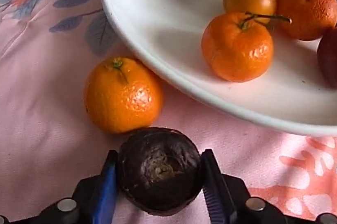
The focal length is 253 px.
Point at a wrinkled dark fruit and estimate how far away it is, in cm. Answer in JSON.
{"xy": [160, 168], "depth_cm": 10.5}
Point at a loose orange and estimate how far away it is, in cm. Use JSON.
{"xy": [123, 95], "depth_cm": 11.2}
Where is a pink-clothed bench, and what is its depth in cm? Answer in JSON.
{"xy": [2, 138], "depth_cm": 13.5}
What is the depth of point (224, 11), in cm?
16.2
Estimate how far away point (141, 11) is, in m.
0.166
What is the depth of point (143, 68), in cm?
12.0
